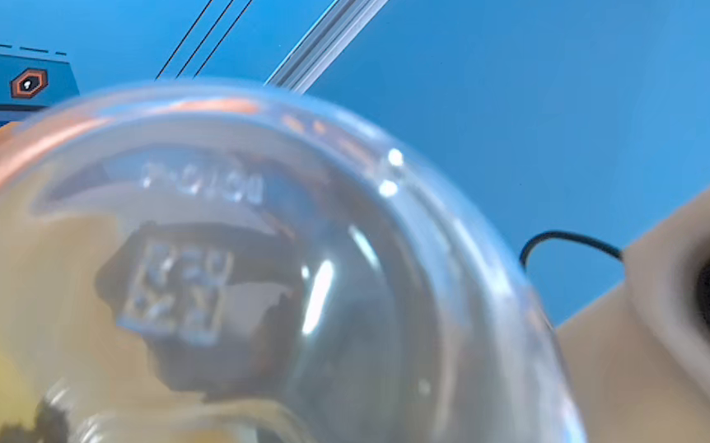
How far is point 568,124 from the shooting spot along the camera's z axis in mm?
787

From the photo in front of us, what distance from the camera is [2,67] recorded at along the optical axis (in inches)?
18.43

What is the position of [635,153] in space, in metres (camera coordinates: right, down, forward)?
(0.304, -0.080, 0.767)

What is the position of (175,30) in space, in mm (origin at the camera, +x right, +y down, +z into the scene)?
(-212, -214, 619)

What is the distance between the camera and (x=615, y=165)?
2.548ft

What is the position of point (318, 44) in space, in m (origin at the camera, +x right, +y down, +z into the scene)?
(-0.058, -0.256, 0.854)

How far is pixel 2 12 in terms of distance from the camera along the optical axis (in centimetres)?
42.2

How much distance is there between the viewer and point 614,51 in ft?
2.489

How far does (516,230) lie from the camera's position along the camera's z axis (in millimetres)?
827

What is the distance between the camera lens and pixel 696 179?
752mm

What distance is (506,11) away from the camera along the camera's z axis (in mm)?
792

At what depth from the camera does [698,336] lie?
0.143 m
